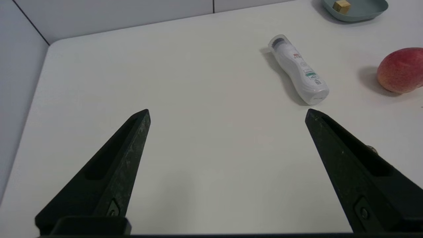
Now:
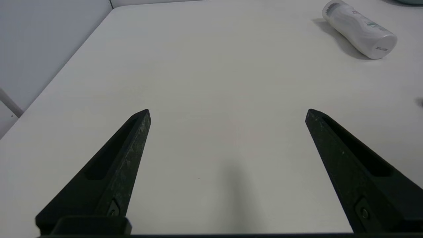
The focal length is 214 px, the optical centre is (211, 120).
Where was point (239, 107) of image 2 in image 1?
[202, 184]
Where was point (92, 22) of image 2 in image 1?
[31, 76]
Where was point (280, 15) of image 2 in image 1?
[229, 43]
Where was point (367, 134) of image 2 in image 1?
[305, 199]
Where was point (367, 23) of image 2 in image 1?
[306, 73]
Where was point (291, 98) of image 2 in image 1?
[246, 165]
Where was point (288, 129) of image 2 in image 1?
[245, 203]
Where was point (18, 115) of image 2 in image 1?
out of view
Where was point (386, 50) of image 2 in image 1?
[321, 98]
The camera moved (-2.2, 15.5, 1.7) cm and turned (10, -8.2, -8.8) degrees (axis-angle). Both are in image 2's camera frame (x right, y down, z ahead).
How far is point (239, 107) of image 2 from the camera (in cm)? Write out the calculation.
Match in image 1: (202, 184)
Lens distortion: small
With the camera's turn undone = (202, 184) rotated by (-10, 8.2, 8.8) degrees = (220, 227)
Disparity in y = 227 - 107 = 120 px
Pixels from centre = 227 - 120 = 107 px
Depth = (focal length * move down - pixels from centre * move ahead) / disparity = (214 * 15.5 - 107 * 1.7) / 120 = (3317 - 181.9) / 120 = 3135.1 / 120 = 26.1 cm
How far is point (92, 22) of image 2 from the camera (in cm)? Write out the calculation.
Match in image 1: (31, 76)
Lens distortion: small
With the camera's turn undone = (31, 76) rotated by (-10, 8.2, 8.8) degrees = (87, 95)
Disparity in y = 95 - 22 = 73 px
Pixels from centre = 95 - 120 = -25 px
Depth = (focal length * move down - pixels from centre * move ahead) / disparity = (214 * 15.5 - (-25) * 1.7) / 73 = (3317 - (-42.5)) / 73 = 3359.5 / 73 = 46.0 cm
